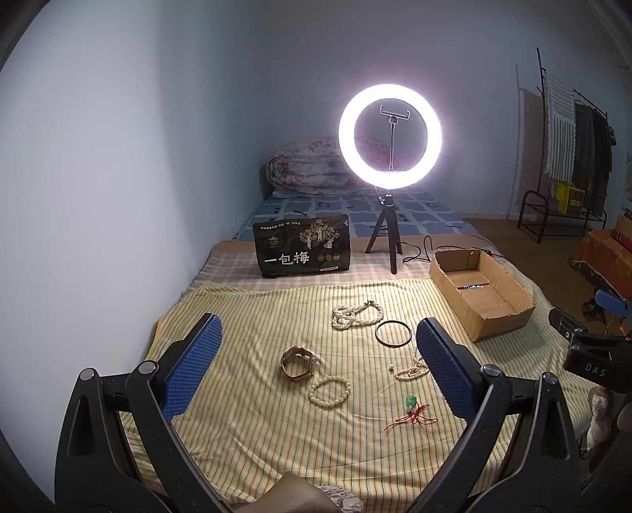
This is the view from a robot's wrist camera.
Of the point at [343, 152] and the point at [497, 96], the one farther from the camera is the point at [497, 96].
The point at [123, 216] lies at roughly 36 centimeters from the camera.
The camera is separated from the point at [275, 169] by 128 centimeters.
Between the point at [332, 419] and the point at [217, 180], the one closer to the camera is the point at [332, 419].
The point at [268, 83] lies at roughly 139 centimeters from the camera.
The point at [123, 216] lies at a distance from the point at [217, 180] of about 48 centimeters.
